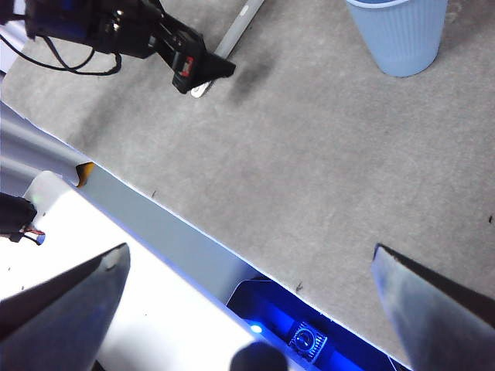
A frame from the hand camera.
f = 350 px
Centering the claw on the handle near [240, 23] means moving it 1 cm to the left and 10 cm up.
Pointing the fingers straight at the cup near [398, 34] calls for a shift of 11 cm to the right and 8 cm up.
Along where the gripper points, the separation between its tips and the handle near [240, 23] is 36 cm.
